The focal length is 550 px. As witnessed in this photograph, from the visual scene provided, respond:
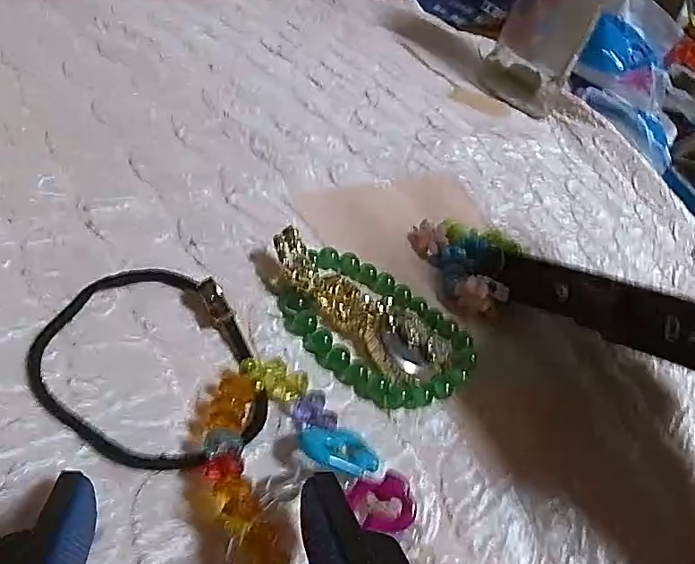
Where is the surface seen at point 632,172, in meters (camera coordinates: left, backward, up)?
(-0.248, -0.418, 0.096)

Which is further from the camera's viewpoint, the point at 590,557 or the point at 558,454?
the point at 558,454

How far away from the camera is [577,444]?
0.616ft

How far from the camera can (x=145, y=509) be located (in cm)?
11.4

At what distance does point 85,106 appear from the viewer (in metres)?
0.221

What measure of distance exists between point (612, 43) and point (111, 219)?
483 millimetres

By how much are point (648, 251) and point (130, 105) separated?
1.104 feet

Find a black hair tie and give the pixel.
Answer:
(104, 361)

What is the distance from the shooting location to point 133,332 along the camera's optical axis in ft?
0.484

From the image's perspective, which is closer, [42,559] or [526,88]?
[42,559]

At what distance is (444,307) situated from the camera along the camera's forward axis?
20.6 cm

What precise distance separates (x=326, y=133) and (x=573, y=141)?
0.263 m

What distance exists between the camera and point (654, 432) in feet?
0.704

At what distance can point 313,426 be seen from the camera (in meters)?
0.142

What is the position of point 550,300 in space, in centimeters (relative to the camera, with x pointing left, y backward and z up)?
(-7.5, -19.2, -0.5)

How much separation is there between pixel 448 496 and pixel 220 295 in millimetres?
92

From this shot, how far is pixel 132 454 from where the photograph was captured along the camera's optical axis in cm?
12.1

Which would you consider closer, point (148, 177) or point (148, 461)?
point (148, 461)

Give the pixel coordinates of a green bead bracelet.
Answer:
(380, 334)
